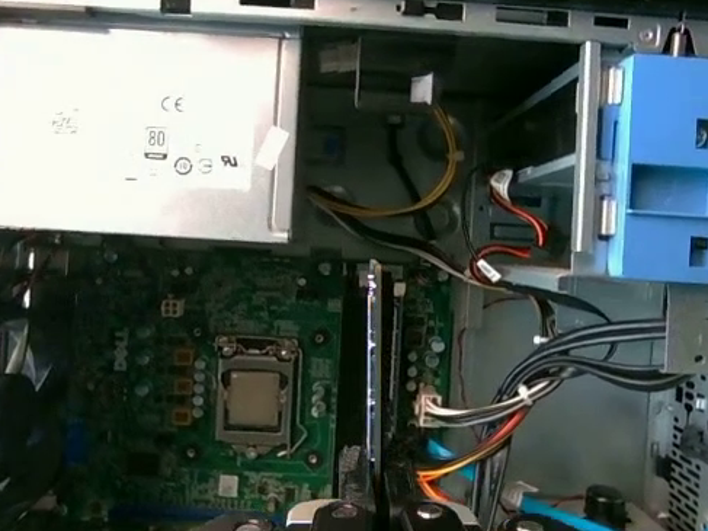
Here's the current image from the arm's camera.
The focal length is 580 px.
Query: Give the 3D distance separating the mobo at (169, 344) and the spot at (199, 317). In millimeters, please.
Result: 25 mm
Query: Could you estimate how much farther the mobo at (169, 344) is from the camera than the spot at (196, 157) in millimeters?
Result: 142 mm
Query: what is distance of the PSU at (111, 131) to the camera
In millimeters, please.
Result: 208 mm
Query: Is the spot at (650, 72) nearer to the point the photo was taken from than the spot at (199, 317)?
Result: yes
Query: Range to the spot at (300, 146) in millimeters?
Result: 220 mm
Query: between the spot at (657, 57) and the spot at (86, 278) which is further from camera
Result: the spot at (86, 278)
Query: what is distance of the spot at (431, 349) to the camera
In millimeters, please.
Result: 359 mm
